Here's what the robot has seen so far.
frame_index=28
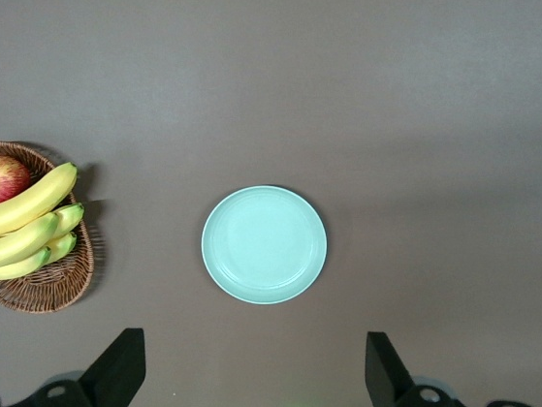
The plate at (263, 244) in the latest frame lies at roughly 0.618 metres from the camera.
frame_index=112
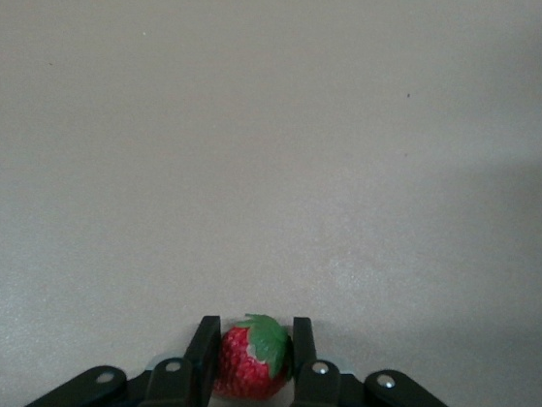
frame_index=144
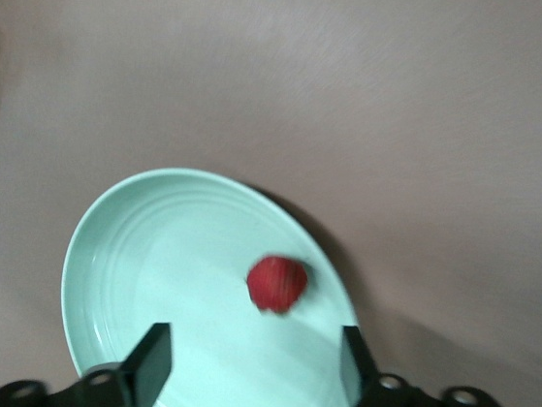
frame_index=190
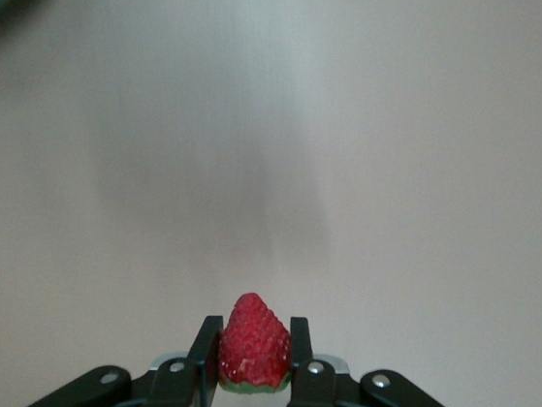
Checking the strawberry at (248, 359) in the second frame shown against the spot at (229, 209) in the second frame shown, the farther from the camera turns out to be the spot at (229, 209) in the second frame shown.
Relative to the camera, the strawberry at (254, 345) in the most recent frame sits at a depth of 0.129 metres.
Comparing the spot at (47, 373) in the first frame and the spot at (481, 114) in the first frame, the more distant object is the spot at (47, 373) in the first frame.
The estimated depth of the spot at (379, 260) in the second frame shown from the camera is 0.177 metres.
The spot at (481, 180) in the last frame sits 0.241 metres from the camera.
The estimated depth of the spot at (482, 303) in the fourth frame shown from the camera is 0.234 metres.
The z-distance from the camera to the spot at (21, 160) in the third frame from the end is 0.182 metres.
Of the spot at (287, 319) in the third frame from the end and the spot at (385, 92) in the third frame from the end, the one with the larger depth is the spot at (385, 92) in the third frame from the end.
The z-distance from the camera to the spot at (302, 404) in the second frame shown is 0.092 metres.
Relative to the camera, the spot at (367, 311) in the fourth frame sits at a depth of 0.237 metres.
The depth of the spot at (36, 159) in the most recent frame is 0.254 metres.
